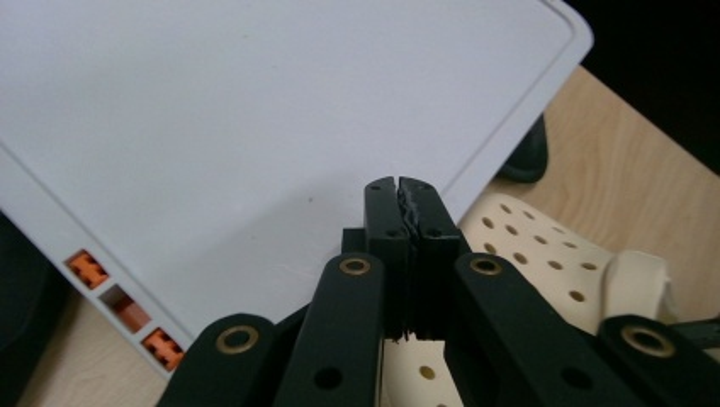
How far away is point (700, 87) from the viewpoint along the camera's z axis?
21.29 inches

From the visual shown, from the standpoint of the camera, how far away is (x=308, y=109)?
12.8cm

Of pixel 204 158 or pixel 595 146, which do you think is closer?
pixel 204 158

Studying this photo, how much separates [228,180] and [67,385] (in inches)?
7.75

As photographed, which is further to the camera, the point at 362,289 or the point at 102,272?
the point at 102,272

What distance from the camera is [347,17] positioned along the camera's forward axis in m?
0.15

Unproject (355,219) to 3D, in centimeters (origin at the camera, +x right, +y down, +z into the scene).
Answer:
(-0.1, 0.5, 11.4)

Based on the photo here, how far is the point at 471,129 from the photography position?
0.14 meters

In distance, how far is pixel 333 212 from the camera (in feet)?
0.37

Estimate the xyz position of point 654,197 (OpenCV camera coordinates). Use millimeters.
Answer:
(331, -7, 410)

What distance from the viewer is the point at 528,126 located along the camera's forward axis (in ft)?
0.49

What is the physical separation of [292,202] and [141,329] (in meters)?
0.05

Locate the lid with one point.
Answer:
(257, 119)

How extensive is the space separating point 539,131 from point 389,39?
284mm

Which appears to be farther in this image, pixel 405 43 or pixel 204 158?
pixel 405 43

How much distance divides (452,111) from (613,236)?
0.32m

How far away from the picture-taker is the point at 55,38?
11.4 centimetres

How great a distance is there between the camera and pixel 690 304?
356mm
